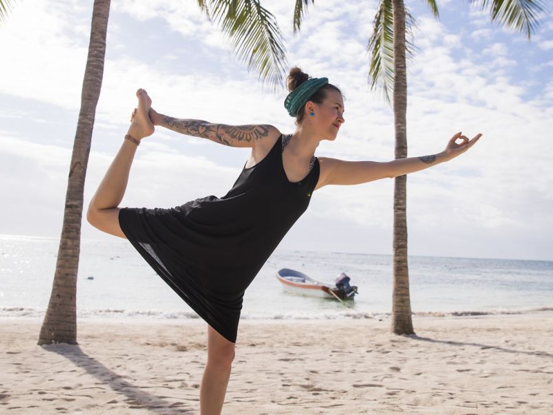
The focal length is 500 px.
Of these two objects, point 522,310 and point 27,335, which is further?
point 522,310

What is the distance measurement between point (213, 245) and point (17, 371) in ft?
15.8

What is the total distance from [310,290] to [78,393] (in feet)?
69.8

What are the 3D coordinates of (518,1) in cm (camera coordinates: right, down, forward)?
(468, -400, 965)

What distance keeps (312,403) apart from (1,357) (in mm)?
4711

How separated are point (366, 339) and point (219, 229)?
8.04 meters

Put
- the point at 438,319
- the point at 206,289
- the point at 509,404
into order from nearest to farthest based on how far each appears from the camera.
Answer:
the point at 206,289 → the point at 509,404 → the point at 438,319

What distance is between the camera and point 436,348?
894 cm

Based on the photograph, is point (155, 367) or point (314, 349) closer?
point (155, 367)

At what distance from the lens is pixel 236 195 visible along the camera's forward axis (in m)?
2.73

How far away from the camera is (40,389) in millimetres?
5260

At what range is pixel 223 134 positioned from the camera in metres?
2.87

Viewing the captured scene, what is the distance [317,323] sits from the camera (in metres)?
14.7

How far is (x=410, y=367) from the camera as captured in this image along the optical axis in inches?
280

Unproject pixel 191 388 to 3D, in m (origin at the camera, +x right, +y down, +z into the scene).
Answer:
(-0.94, 2.01, 5.55)

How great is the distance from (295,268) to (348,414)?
2545 inches

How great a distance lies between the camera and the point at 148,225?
2.83 meters

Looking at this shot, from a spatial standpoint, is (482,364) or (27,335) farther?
(27,335)

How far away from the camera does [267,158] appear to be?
279 centimetres

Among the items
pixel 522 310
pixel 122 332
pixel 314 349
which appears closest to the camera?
pixel 314 349

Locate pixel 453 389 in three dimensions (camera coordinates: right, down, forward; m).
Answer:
(2.02, 2.07, 5.70)

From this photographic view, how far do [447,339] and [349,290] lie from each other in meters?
14.4

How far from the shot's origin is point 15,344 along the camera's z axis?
28.1ft
